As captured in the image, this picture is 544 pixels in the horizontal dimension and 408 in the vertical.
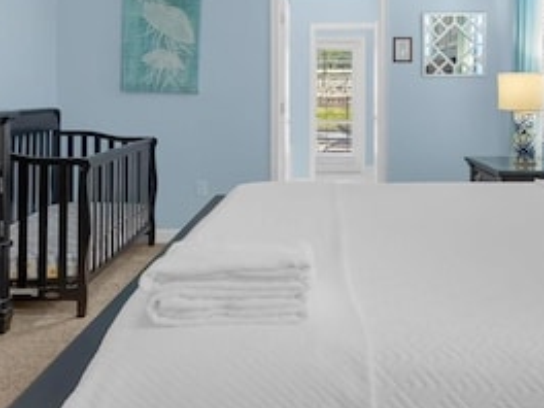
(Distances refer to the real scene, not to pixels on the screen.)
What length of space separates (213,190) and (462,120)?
199 cm

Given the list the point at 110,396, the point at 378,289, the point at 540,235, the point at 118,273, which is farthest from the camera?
the point at 118,273

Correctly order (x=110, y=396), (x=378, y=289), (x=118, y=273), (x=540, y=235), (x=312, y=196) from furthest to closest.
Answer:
1. (x=118, y=273)
2. (x=312, y=196)
3. (x=540, y=235)
4. (x=378, y=289)
5. (x=110, y=396)

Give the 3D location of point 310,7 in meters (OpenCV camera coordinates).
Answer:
(0.52, -2.65, 8.25)

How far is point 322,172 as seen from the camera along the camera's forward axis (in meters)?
9.00

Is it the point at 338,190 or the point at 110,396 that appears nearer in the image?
the point at 110,396

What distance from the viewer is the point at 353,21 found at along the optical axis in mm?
8344

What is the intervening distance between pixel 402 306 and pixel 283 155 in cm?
371

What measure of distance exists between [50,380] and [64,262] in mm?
2241

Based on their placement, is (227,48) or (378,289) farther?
(227,48)

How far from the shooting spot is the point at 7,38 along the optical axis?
4083 mm

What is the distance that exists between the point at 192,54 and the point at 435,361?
4.08m

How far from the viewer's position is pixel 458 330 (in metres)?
1.08

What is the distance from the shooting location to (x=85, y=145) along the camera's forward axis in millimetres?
4367

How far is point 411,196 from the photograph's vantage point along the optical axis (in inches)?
99.9

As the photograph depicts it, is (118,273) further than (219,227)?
Yes

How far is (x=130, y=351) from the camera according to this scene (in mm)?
1075

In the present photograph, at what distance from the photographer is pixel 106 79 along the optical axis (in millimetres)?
4868

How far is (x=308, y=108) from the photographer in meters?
8.31

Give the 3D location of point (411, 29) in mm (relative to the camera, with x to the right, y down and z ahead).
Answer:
(1063, -1328, 4657)

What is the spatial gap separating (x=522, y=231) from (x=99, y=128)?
3.75 m

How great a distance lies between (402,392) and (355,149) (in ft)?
27.2

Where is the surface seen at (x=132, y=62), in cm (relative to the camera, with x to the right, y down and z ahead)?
(-105, -108, 480)
